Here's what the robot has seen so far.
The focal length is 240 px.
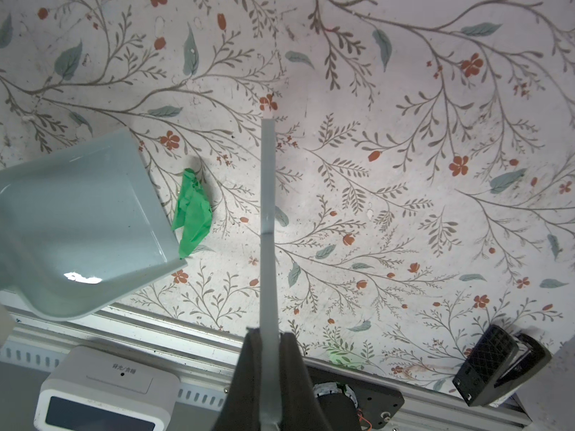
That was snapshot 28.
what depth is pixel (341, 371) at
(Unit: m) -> 0.326
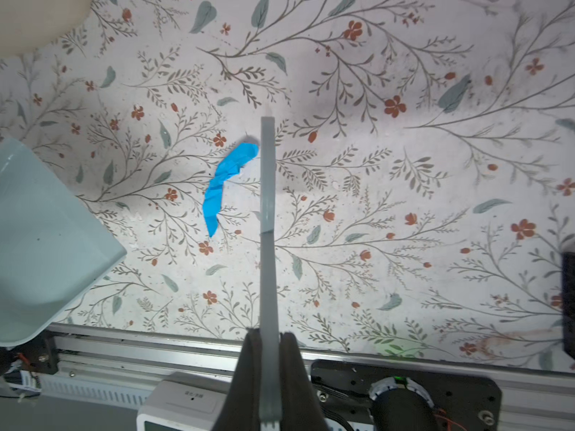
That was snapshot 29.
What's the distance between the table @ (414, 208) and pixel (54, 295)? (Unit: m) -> 0.342
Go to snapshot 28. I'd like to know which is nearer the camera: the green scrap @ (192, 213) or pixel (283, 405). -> pixel (283, 405)
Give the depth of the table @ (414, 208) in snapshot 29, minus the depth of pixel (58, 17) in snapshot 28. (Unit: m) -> 0.091
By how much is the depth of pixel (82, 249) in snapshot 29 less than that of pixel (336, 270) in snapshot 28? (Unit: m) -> 0.065
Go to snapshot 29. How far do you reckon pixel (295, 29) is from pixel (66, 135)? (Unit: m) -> 0.305
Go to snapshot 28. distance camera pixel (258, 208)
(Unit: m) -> 0.230
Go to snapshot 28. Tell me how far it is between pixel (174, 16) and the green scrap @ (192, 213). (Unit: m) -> 0.142
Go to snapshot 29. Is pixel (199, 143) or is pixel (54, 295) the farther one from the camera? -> pixel (199, 143)
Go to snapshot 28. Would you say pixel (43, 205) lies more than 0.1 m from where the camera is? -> Yes.
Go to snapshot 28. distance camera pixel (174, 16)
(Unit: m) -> 0.168
